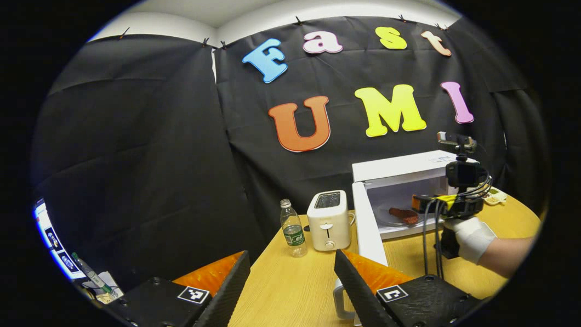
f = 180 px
far object the spot at pixel (315, 58) vs the spot at pixel (325, 268): The spot at pixel (315, 58).
measured depth of the spot at pixel (221, 168): 80.3 centimeters.
the spot at pixel (314, 306) depth value: 25.5 centimeters.
the spot at pixel (171, 195)-the spot at pixel (326, 292) closer to camera: The spot at pixel (326, 292).
depth reading for the spot at pixel (294, 278): 37.1 centimeters.
